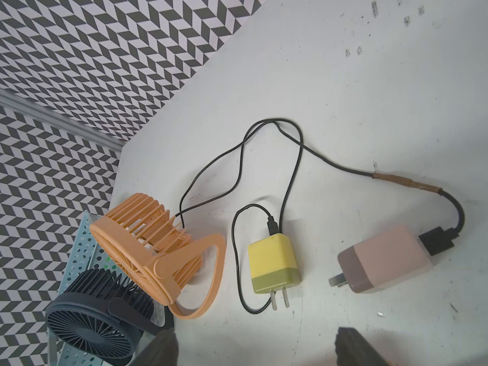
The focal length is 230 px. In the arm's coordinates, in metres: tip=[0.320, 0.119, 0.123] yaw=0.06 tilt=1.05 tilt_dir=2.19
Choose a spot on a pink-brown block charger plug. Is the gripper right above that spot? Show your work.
Pink-brown block charger plug: pixel (388, 263)
Going straight down, the gripper lands at: (348, 320)
Error right in the image ≈ 0.041 m
Error up in the image ≈ 0.034 m
Image right, in the arm's axes = (cos(yaw), sin(yaw)) = (cos(0.06), sin(0.06)) = (0.998, 0.060)
Image up, in the arm's axes = (-sin(yaw), cos(yaw)) = (-0.060, 0.998)
Move = error right × image right + error up × image up = 0.041 × (0.998, 0.060) + 0.034 × (-0.060, 0.998) = (0.039, 0.036) m
Goal = tip + move = (0.320, 0.119) + (0.039, 0.036) = (0.359, 0.155) m
Length of the move = √(0.039² + 0.036²) = 0.053 m
Lined up (within 0.02 m)? 0.053 ≥ 0.02, so no
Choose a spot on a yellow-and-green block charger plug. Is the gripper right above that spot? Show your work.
Yellow-and-green block charger plug: pixel (273, 263)
Going straight down, the gripper lands at: (348, 320)
Error right in the image ≈ -0.046 m
Error up in the image ≈ 0.041 m
Image right, in the arm's axes = (cos(yaw), sin(yaw)) = (cos(0.06), sin(0.06)) = (0.998, 0.060)
Image up, in the arm's axes = (-sin(yaw), cos(yaw)) = (-0.060, 0.998)
Move = error right × image right + error up × image up = -0.046 × (0.998, 0.060) + 0.041 × (-0.060, 0.998) = (-0.048, 0.038) m
Goal = tip + move = (0.320, 0.119) + (-0.048, 0.038) = (0.272, 0.157) m
Length of the move = √((-0.048)² + 0.038²) = 0.061 m
Lined up (within 0.02 m)? 0.061 ≥ 0.02, so no
